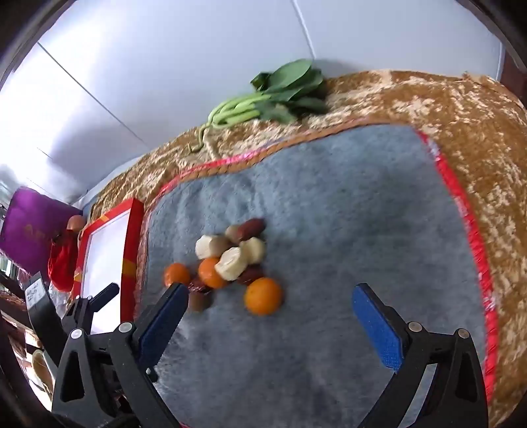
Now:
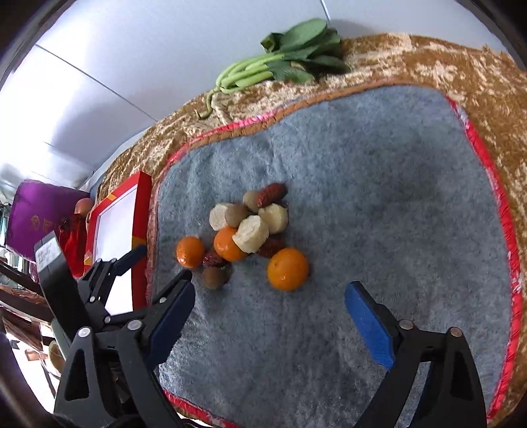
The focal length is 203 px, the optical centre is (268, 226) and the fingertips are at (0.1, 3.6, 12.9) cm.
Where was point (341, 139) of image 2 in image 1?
[316, 179]
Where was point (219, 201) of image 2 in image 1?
[205, 232]
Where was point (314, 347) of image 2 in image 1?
[287, 366]
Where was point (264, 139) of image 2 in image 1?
[248, 177]
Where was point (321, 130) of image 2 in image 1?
[298, 170]
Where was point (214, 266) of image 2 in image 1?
[198, 291]
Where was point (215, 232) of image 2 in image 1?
[200, 260]
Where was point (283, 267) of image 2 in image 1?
[258, 294]
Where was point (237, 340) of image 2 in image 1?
[217, 360]
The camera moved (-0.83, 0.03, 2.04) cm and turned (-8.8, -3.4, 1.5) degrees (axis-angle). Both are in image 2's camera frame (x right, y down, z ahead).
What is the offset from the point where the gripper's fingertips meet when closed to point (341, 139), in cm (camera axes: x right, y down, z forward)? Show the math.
In image 1: (316, 179)
Lens distortion: too large to triangulate
Depth ≈ 16.3 cm
Right of the camera ≈ 6.6 cm
Down from the camera ≈ -7.9 cm
Offset = (right, down, depth) − fingertips = (6.6, -7.9, 16.3) − (0.1, 3.6, 12.9) = (6.5, -11.5, 3.4) cm
Between the fingers? no
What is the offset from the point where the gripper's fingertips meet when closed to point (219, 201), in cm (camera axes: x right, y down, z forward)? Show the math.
In image 1: (205, 232)
Lens distortion: small
Without the rotation = (205, 232) rotated by (8.8, 3.4, -1.5) degrees = (217, 202)
Disparity in x = 217 − 219 = -2 px, too small to triangulate
Depth ≈ 22.5 cm
Right of the camera = (x − centre x) × depth / focal length = (219 − 268) × 22.5 / 203 = -5.4 cm
Down from the camera = (y − centre y) × depth / focal length = (201 − 226) × 22.5 / 203 = -2.8 cm
Offset = (right, down, depth) − fingertips = (-5.4, -2.8, 22.5) − (0.1, 3.6, 12.9) = (-5.5, -6.4, 9.6) cm
Between the fingers? no
